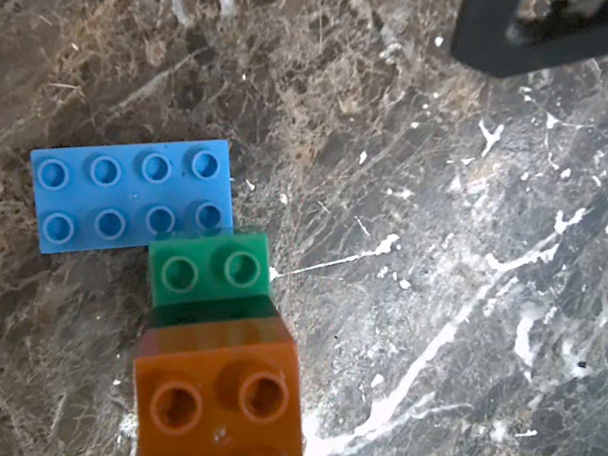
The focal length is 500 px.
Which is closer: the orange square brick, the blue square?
orange square brick
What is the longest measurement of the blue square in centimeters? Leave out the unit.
6.3
